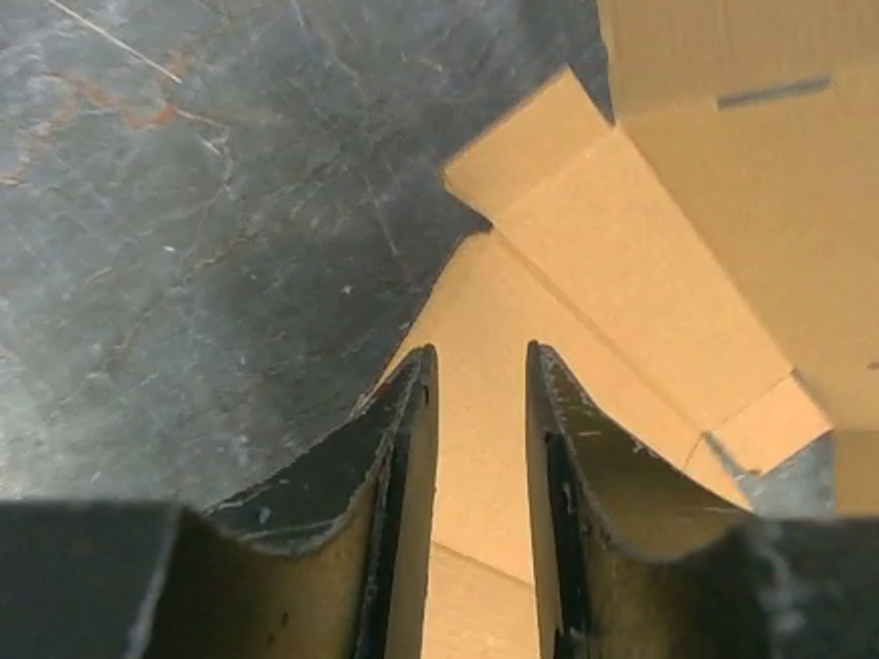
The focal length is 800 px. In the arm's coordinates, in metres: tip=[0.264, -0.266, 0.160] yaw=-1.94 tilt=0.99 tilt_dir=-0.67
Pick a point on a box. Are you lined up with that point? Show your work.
Box: pixel (754, 263)
Spot straight below the gripper: (315, 343)
Offset right in the picture ≈ 0.139 m
Offset up in the picture ≈ 0.027 m
Picture right, in the arm's axes = (cos(yaw), sin(yaw)) = (cos(-1.94), sin(-1.94)) = (-0.361, -0.933)
Picture up, in the arm's axes = (-sin(yaw), cos(yaw)) = (0.933, -0.361)
Move = offset right · picture right + offset up · picture up = 0.139 · (-0.361, -0.933) + 0.027 · (0.933, -0.361) = (-0.025, -0.139) m
Target = tip + move = (0.264, -0.266) + (-0.025, -0.139) = (0.239, -0.405) m
Distance to move = √((-0.025)² + (-0.139)²) = 0.141 m
Lined up (within 0.02 m)? 0.141 ≥ 0.02, so no
